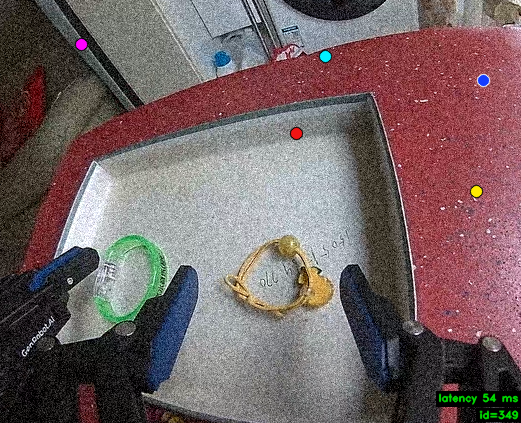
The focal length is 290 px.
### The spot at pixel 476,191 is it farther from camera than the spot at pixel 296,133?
no

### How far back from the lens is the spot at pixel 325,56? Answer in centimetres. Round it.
29

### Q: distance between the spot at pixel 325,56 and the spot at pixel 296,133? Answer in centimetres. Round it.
13

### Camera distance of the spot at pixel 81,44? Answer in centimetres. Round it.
74

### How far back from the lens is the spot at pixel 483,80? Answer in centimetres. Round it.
20

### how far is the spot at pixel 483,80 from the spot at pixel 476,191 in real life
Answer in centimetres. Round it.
14

